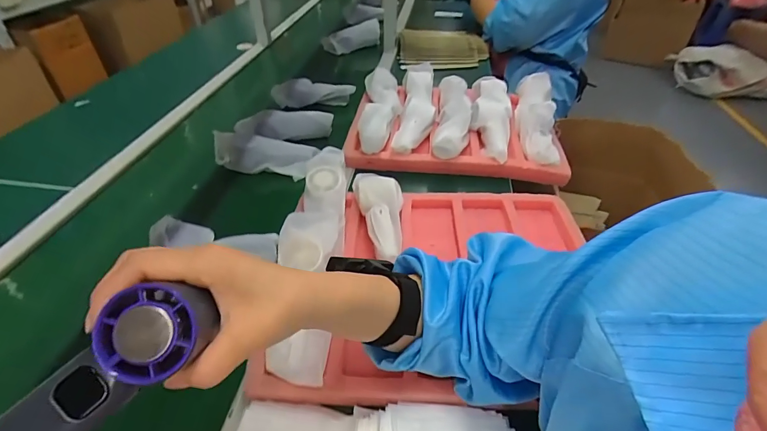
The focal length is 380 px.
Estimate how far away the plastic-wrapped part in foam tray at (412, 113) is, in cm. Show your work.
Edge pixels: (426, 62), (409, 153)
Physical span ≈ 20.3 cm
Span in pixels = √((426 − 409)² + (153 − 62)²) = 93 px
Depth = focal length × physical span / span in pixels = 380 × 20.3 / 93 = 82.9 cm
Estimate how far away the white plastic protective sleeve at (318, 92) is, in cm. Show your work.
Edge pixels: (270, 91), (355, 91)
Physical span ≈ 21.3 cm
Span in pixels = 355 − 270 = 85 px
Depth = focal length × physical span / span in pixels = 380 × 21.3 / 85 = 95.2 cm
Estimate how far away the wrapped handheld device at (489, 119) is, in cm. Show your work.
Edge pixels: (493, 76), (489, 157)
Physical span ≈ 17.4 cm
Span in pixels = √((493 − 489)² + (157 − 76)²) = 81 px
Depth = focal length × physical span / span in pixels = 380 × 17.4 / 81 = 81.6 cm
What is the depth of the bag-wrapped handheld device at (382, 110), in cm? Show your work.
Edge pixels: (384, 67), (369, 154)
Physical span ≈ 19.4 cm
Span in pixels = √((384 − 369)² + (154 − 67)²) = 88 px
Depth = focal length × physical span / span in pixels = 380 × 19.4 / 88 = 83.8 cm
